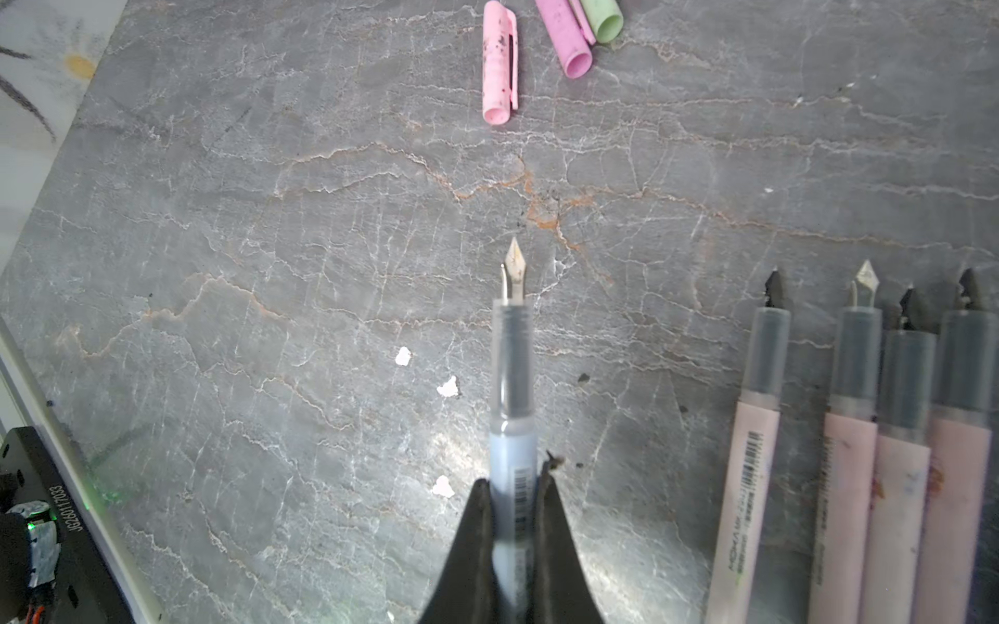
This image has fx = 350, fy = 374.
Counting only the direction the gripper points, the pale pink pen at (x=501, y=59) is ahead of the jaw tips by 14.1 centimeters.
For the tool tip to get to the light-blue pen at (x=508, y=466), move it 0.1 centimeters to the left, 1.8 centimeters up and 0.4 centimeters back.
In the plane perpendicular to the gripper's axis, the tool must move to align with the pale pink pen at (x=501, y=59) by 0.5 centimeters to the left and 11.0 centimeters up.
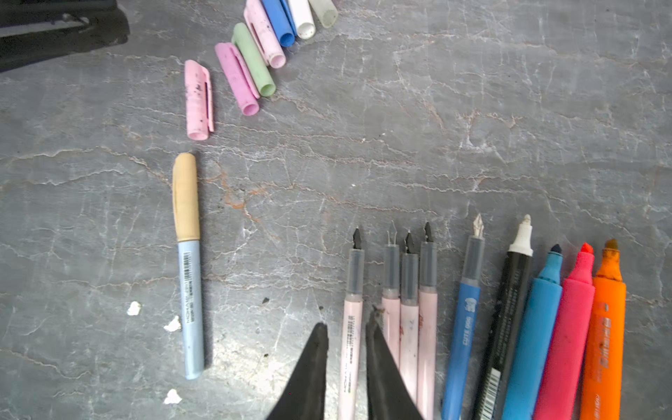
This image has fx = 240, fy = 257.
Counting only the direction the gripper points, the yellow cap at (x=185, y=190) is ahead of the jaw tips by 9.0 centimeters.
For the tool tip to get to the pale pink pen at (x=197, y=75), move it 11.4 centimeters to the left, 8.9 centimeters up and 14.3 centimeters forward.
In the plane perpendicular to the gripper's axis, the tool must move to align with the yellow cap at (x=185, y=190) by 11.2 centimeters to the left and 2.2 centimeters up.
